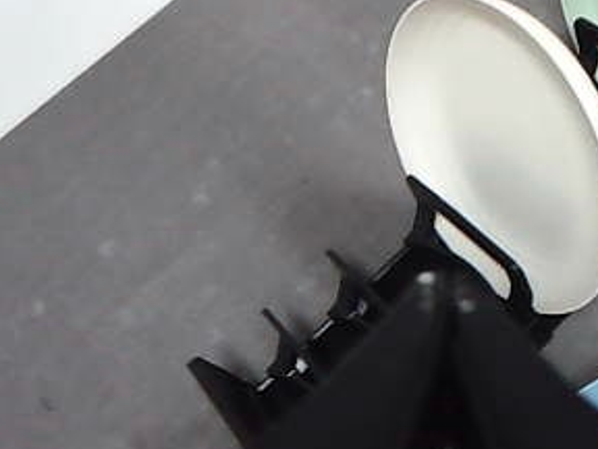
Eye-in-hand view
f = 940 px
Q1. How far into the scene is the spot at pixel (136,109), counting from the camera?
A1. 84.7cm.

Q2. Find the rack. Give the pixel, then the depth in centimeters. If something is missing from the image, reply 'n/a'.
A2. (308,366), 61.0cm

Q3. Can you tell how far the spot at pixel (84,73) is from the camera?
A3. 90.4cm.

